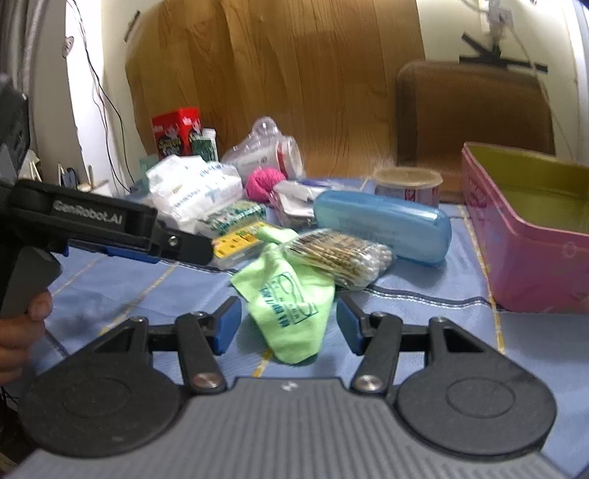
depth of pixel x=392, y=265
Options: 44.9cm | 31.6cm | 22.3cm

22.3cm

depth of pixel x=450, y=267
Options: 41.2cm | 20.6cm

20.6cm

depth of pixel x=309, y=259
Options: 20.5cm | 8.7cm | 13.4cm

20.5cm

depth of pixel x=304, y=420
Options: 2.6cm | 4.4cm

4.4cm

depth of pixel x=190, y=178
Options: 8.0cm | 35.6cm | 75.4cm | 16.8cm

35.6cm

